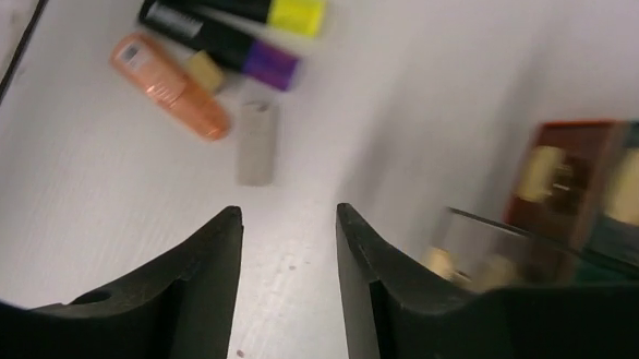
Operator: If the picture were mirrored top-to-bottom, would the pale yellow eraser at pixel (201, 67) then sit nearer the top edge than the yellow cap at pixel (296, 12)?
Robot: yes
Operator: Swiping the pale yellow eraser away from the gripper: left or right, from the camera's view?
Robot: left
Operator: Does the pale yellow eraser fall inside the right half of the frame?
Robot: no
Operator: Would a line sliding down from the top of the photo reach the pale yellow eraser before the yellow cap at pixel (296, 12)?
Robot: no
